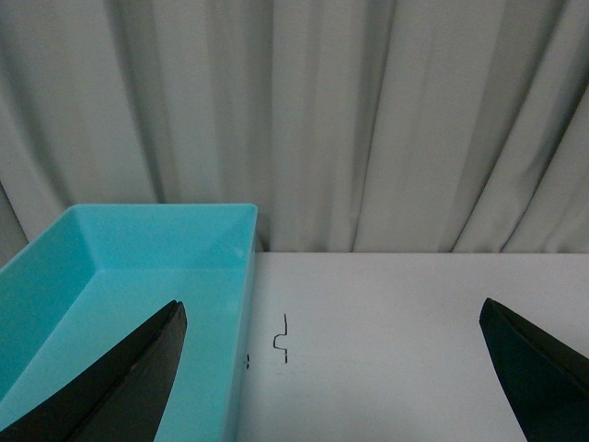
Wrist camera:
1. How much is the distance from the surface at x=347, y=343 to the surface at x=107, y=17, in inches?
roughly 16.6 in
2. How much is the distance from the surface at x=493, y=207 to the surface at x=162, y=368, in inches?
roughly 21.1 in
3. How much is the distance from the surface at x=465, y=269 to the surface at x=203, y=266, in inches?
roughly 14.7 in
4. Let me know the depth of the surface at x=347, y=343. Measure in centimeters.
Approximately 41.5 cm.
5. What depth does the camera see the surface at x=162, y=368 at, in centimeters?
8.6 cm, roughly.
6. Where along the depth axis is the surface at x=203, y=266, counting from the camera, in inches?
Roughly 20.0 in.
